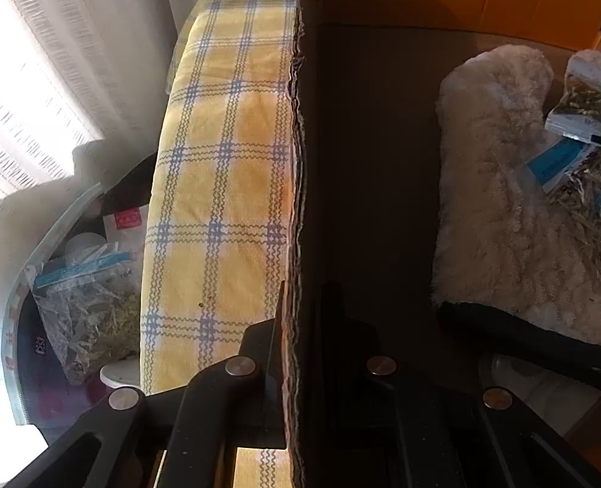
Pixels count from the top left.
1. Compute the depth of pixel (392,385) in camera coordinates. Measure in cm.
7.3 cm
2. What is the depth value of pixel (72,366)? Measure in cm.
39.5 cm
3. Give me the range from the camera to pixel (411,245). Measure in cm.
16.5 cm
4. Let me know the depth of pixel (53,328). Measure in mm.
388 mm
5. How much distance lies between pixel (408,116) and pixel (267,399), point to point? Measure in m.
0.162 m
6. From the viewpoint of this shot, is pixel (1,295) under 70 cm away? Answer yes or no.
yes
